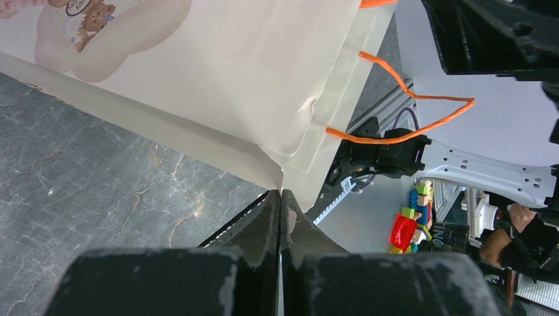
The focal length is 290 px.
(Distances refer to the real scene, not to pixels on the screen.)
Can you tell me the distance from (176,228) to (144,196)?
0.063 meters

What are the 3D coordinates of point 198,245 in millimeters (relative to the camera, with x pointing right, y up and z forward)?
(-121, -122, 399)

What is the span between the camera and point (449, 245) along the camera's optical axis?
891 mm

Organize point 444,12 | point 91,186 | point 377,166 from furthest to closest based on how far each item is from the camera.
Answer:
1. point 377,166
2. point 91,186
3. point 444,12

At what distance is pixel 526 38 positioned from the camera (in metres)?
0.164

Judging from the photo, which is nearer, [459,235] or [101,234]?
[101,234]

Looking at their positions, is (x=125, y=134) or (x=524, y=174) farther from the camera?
(x=524, y=174)

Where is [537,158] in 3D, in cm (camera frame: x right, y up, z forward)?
(58.9, 0.1, 65.5)

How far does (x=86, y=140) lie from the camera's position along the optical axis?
0.295 m

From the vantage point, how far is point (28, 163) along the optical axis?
10.48 inches

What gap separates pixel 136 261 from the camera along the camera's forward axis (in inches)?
1.28

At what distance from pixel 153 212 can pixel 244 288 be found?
1.152 ft

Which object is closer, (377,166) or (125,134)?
(125,134)

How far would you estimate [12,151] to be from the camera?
258mm

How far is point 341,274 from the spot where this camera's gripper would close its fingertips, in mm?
118

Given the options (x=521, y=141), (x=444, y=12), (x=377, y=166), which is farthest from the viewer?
(x=521, y=141)

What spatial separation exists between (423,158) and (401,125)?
0.294m

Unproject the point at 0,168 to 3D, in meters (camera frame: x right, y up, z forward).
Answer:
(-0.255, -0.008, 0.254)

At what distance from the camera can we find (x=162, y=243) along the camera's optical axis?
1.193 ft

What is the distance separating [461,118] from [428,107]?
85 mm

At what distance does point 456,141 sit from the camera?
770mm

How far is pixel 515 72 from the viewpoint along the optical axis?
17.9 cm

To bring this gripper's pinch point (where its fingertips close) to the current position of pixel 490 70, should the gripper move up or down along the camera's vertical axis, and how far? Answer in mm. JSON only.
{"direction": "up", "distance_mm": 81}

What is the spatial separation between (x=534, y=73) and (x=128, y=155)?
0.365 m

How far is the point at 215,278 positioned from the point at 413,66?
82.9 centimetres

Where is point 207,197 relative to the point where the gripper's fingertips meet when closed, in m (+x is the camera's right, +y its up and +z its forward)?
(-0.105, -0.036, 0.248)

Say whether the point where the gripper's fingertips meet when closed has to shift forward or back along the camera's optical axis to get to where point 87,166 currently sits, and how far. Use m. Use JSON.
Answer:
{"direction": "forward", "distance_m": 0.148}
